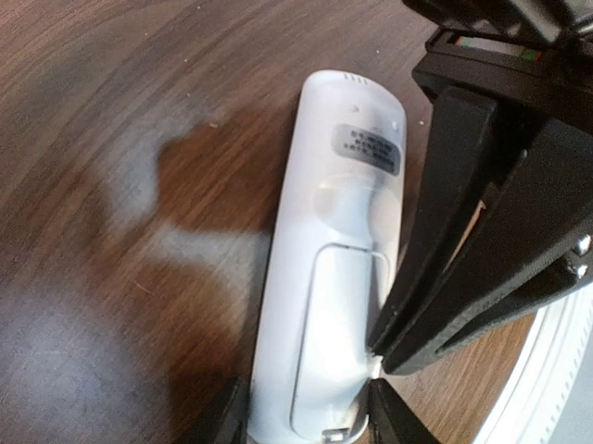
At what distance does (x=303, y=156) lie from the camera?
10.2 centimetres

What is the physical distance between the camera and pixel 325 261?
9.2cm

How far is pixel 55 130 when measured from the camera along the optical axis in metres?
0.082

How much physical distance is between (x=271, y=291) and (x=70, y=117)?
0.095m

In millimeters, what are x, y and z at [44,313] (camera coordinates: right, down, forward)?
(-86, 27, 76)

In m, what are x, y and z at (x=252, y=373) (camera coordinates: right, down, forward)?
(-0.018, 0.048, 0.097)

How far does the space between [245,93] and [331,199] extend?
0.054 metres

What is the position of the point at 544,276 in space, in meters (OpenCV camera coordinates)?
(0.075, 0.014, 0.077)

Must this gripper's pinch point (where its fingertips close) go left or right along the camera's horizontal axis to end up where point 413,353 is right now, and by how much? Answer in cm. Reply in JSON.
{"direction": "right", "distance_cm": 2.8}

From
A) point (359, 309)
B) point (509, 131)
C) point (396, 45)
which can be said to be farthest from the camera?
point (396, 45)

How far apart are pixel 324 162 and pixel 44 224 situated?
9.7cm

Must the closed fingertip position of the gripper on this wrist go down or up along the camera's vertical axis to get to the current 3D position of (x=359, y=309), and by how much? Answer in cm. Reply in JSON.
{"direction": "up", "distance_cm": 2.9}

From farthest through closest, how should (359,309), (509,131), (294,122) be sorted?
(294,122) → (359,309) → (509,131)

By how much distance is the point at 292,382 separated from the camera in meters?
0.085

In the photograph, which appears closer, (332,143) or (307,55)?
(332,143)

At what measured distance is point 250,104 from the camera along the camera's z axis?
11.0 cm

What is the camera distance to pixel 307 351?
0.086 meters

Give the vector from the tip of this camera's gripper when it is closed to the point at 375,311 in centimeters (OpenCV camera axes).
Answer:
(2.1, -2.8, 0.1)

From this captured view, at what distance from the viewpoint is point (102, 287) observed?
3.36 inches

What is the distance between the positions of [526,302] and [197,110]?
0.128 metres

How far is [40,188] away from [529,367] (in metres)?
0.283

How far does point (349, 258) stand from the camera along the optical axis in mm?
94

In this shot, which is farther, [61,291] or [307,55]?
[307,55]

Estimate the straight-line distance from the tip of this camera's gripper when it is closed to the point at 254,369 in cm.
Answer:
1.9

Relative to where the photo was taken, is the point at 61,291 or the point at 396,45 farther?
the point at 396,45

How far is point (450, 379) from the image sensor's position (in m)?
0.134

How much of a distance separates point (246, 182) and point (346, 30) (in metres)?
0.095
